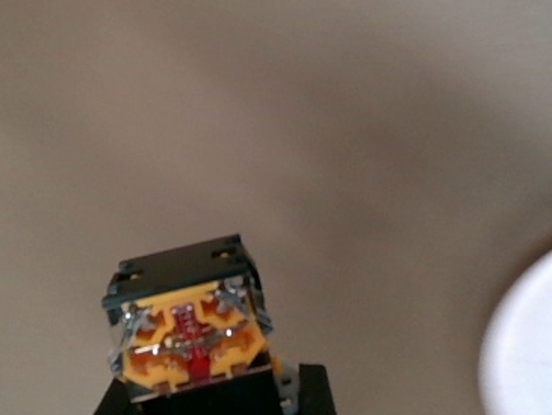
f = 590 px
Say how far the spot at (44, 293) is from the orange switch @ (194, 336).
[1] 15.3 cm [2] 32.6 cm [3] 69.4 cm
[2] 32.6 cm
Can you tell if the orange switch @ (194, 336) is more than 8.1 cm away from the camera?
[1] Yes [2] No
[1] Yes
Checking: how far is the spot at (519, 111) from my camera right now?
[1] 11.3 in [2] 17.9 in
[1] 11.3 in
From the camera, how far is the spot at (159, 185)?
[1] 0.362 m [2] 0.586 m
[1] 0.362 m
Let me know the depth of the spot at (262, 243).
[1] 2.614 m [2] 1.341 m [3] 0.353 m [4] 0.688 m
[3] 0.353 m
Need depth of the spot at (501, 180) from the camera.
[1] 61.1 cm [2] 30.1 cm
[2] 30.1 cm
